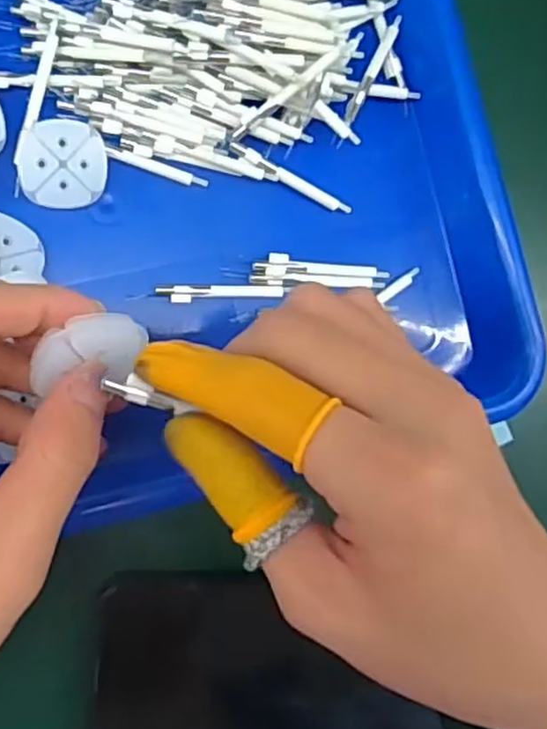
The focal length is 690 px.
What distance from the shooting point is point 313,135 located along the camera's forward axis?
0.992 feet

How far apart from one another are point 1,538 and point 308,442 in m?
0.08

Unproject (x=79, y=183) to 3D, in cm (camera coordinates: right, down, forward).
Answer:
(-7.9, -7.4, 27.1)

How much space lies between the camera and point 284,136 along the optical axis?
0.29 m

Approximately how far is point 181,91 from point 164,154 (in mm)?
27

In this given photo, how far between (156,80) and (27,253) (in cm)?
9.1

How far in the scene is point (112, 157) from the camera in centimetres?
27.7

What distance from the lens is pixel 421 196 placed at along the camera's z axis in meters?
0.32

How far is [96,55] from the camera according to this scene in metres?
0.27

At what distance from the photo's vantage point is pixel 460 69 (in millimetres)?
303

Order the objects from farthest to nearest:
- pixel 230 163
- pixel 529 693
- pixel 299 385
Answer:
1. pixel 230 163
2. pixel 529 693
3. pixel 299 385

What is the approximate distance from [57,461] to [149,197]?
5.58 inches

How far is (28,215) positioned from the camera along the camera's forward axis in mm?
268

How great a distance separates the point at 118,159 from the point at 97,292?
0.186 feet

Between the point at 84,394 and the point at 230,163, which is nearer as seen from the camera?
the point at 84,394

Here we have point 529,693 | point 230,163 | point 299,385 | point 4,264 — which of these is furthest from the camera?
point 230,163

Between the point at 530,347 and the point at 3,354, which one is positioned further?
the point at 530,347

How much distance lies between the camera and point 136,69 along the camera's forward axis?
0.28 m

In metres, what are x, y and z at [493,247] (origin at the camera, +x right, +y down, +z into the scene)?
(0.094, -0.052, 0.308)

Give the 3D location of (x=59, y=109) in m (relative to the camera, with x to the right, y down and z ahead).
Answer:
(-0.089, -0.106, 0.272)

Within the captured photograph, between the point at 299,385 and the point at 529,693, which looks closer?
the point at 299,385

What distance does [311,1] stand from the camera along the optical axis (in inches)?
11.23

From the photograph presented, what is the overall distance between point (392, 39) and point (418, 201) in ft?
0.24
